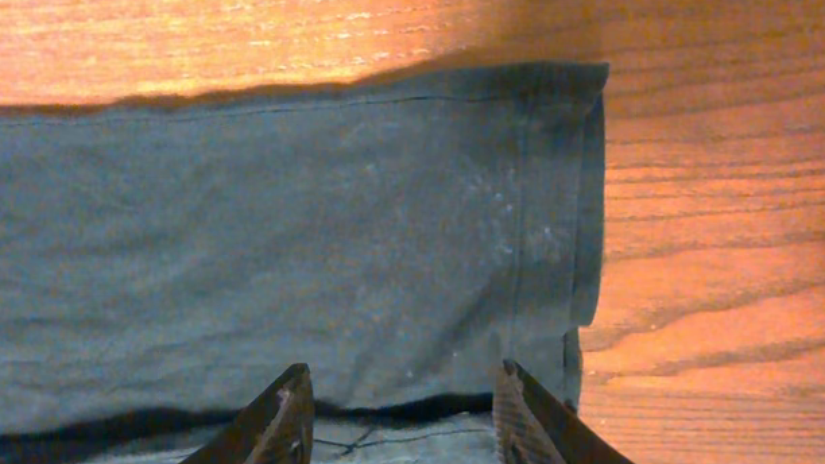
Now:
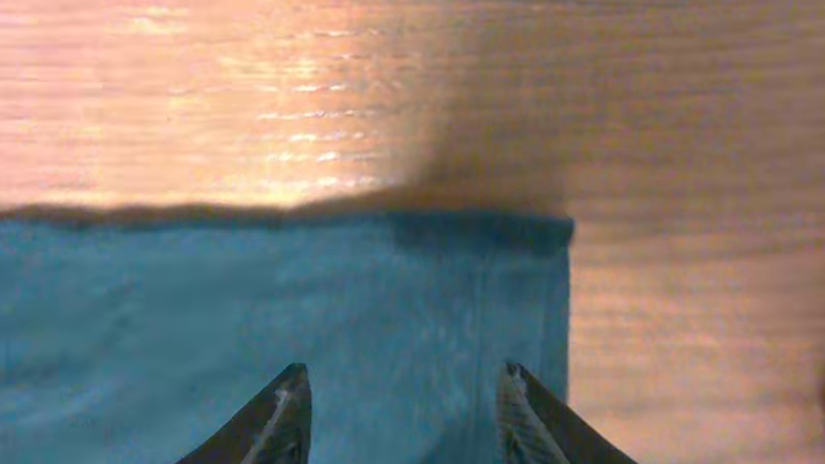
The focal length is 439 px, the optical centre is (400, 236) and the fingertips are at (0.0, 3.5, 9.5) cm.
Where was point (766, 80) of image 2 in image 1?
out of view
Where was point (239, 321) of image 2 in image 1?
[309, 188]
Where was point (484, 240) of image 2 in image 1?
[524, 92]
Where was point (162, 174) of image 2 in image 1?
[236, 59]
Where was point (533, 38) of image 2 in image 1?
out of view
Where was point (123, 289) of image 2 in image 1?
[207, 165]
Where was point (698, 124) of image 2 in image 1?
out of view
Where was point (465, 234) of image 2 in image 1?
[507, 87]
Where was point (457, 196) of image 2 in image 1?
[500, 59]
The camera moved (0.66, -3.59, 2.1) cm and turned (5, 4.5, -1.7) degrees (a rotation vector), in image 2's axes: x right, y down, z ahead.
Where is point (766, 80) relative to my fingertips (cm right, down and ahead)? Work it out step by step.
In image 1: out of view, so can't triangulate
Estimated depth ≈ 13.4 cm
Right of the camera = (x - centre x) · depth / focal length = (766 - 400) · 13.4 / 439 = 11.2 cm
Down from the camera = (y - centre y) · depth / focal length = (80 - 236) · 13.4 / 439 = -4.8 cm
From the fingertips = (right, down, depth) - fingertips = (11.2, -4.8, 13.4) - (0.0, 3.5, 9.5) = (11.2, -8.3, 3.9) cm
Is that point where the fingertips would close? no
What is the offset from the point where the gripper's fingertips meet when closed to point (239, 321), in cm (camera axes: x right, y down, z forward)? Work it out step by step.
In image 1: (309, 188)
Lens distortion: small
Without the rotation = (309, 188) rotated by (-5, -4.5, 1.7) degrees = (274, 223)
Shift in y = 223 - 321 = -98 px
Pixels from centre = 223 - 236 = -13 px
Depth = (focal length · move down - pixels from centre · move ahead) / shift = (439 · (-3.59) - (-13) · 2.1) / (-98) = (-1576.01 - (-27.3)) / (-98) = -1548.71 / (-98) = 15.8 cm
Right of the camera = (x - centre x) · depth / focal length = (239 - 400) · 15.8 / 439 = -5.8 cm
Down from the camera = (y - centre y) · depth / focal length = (321 - 236) · 15.8 / 439 = 3.1 cm
From the fingertips = (right, down, depth) - fingertips = (-5.8, 3.1, 15.8) - (0.0, 3.5, 9.5) = (-5.8, -0.4, 6.3) cm
Is that point where the fingertips would close? no
